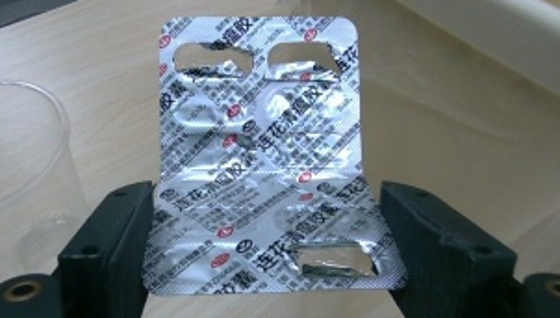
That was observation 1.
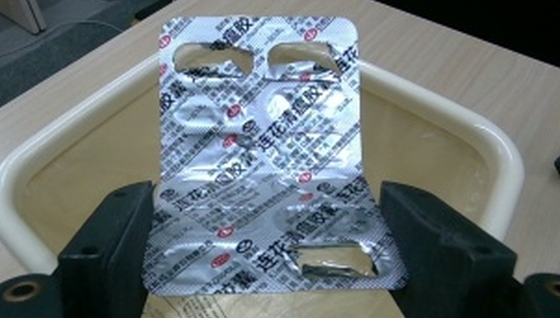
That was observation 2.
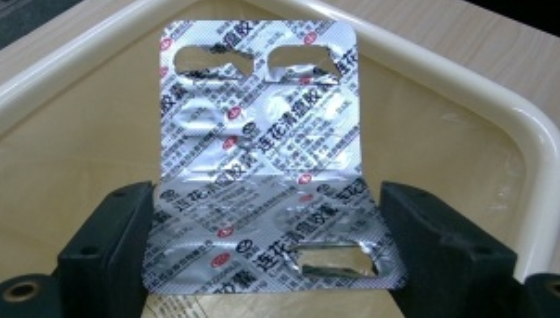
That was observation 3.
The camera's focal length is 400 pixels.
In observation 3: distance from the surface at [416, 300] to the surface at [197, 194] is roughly 2 inches
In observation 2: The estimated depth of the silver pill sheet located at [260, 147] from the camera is 4 inches.
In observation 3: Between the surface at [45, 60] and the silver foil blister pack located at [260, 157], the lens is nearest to the silver foil blister pack located at [260, 157].
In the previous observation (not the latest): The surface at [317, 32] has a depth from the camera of 4 inches.
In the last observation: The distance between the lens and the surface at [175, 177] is 4 inches.
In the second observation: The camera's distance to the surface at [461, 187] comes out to 7 inches.
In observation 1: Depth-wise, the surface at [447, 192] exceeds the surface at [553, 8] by 2 inches.
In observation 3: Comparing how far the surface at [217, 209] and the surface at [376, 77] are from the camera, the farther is the surface at [376, 77].
